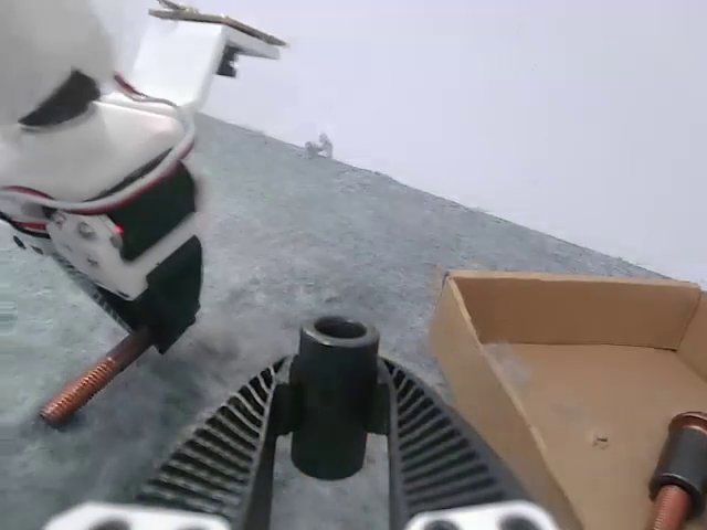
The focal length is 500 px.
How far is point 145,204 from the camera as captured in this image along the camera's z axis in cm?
14.1

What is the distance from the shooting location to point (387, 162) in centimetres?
46.5

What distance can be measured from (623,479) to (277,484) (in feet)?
0.428

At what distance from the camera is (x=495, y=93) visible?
393 millimetres

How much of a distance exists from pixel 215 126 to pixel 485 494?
522mm

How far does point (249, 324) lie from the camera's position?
24.5cm

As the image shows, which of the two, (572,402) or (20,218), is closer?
(20,218)

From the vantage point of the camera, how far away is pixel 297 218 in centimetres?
36.2

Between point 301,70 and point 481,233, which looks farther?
point 301,70

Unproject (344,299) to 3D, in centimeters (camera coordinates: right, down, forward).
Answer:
(-1.1, 1.9, 27.6)

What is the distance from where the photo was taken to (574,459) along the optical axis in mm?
197

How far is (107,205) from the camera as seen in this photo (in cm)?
13.0

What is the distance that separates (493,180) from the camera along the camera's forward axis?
41.5 centimetres

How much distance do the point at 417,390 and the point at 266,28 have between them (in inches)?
18.76

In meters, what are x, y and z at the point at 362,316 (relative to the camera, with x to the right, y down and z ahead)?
(-0.001, 0.027, 0.264)

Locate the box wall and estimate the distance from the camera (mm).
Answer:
(485, 364), 186 mm

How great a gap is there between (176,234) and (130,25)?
549 millimetres

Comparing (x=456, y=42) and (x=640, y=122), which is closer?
(x=640, y=122)

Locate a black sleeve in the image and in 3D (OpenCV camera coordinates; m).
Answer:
[335, 407], at (-0.006, 0.032, 0.111)
